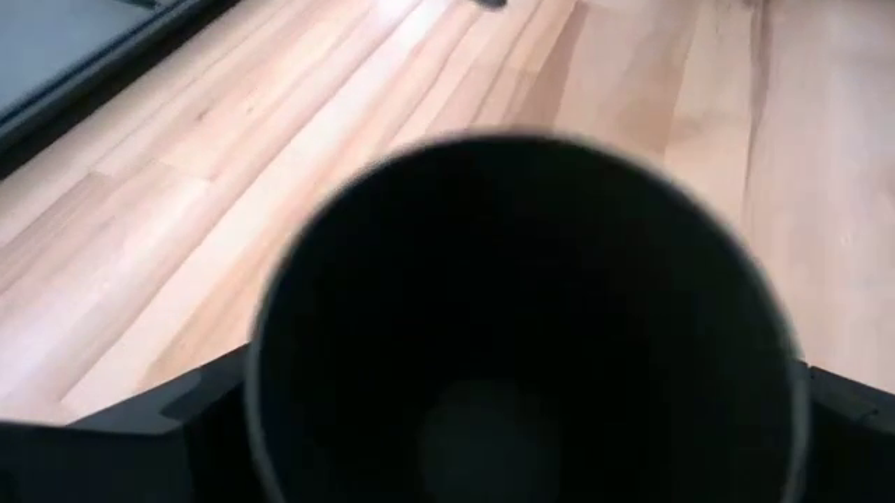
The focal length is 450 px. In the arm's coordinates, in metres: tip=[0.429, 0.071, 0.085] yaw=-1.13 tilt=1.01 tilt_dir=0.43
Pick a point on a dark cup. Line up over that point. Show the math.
Dark cup: pixel (523, 344)
Where the gripper would land: (478, 415)
Error right in the image ≈ 0.013 m
Error up in the image ≈ 0.013 m
Image right, in the arm's axes = (cos(yaw), sin(yaw)) = (cos(-1.13), sin(-1.13)) = (0.427, -0.904)
Image up, in the arm's axes = (-sin(yaw), cos(yaw)) = (0.904, 0.427)
Move = error right × image right + error up × image up = 0.013 × (0.427, -0.904) + 0.013 × (0.904, 0.427) = (0.017, -0.006) m
Goal = tip + move = (0.429, 0.071) + (0.017, -0.006) = (0.446, 0.065) m
Distance to move = √(0.017² + (-0.006)²) = 0.018 m
Lined up before the move (within 0.02 m)? 0.018 < 0.02, so yes
